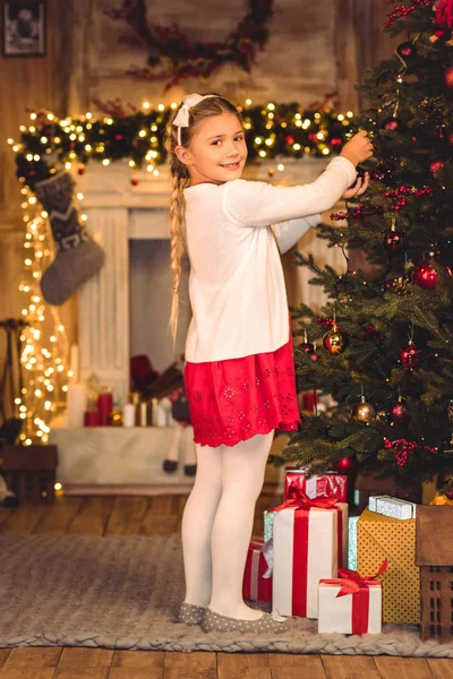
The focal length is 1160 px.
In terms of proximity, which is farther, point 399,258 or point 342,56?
point 342,56

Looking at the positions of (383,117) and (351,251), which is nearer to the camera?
(383,117)

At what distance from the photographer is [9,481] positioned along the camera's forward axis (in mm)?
5426

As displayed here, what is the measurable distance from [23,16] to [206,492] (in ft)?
13.0

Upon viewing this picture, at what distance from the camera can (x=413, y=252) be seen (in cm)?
346

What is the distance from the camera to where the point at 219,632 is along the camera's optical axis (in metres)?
3.08

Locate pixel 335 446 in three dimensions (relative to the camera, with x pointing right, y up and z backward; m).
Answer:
(0.31, -0.31, -3.30)

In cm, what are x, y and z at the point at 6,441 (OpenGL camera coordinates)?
(-106, -49, -557)

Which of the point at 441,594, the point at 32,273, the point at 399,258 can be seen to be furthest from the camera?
the point at 32,273

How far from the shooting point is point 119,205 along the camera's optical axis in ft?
19.2

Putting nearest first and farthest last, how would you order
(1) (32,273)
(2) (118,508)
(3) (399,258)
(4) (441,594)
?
(4) (441,594) → (3) (399,258) → (2) (118,508) → (1) (32,273)

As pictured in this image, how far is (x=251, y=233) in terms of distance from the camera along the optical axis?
305cm

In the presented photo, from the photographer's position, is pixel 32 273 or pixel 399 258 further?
pixel 32 273

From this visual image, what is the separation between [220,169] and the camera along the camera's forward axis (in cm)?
306

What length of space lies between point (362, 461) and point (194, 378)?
2.21 feet

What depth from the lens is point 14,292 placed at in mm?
6547

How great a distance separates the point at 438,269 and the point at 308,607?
101cm

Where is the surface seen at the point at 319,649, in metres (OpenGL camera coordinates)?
(0.24, -0.79, -2.96)

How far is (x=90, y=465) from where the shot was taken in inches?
221

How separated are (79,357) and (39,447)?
0.64m

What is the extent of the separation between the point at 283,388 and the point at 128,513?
7.20 ft

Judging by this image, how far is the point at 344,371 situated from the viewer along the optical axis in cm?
338

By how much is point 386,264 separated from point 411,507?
80cm
